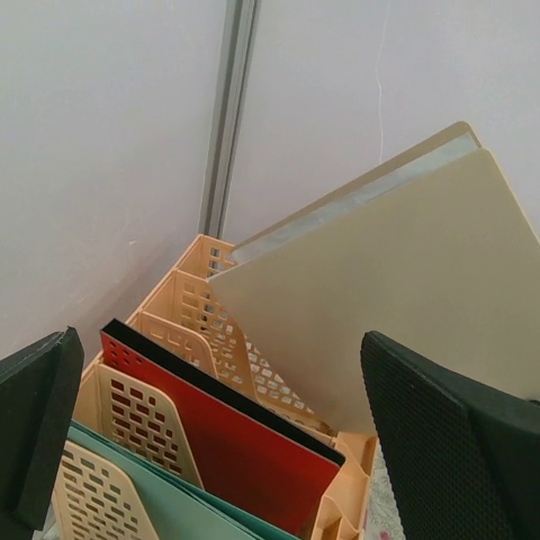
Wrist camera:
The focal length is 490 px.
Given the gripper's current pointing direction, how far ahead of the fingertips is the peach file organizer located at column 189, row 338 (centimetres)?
approximately 19.7 cm

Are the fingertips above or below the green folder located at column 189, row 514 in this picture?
above

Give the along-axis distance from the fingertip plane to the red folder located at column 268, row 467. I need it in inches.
approximately 2.5 in

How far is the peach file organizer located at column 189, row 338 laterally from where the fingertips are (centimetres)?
left 3.7 cm

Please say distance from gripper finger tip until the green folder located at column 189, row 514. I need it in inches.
approximately 10.5 in

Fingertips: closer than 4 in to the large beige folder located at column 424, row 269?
no

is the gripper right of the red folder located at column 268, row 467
no

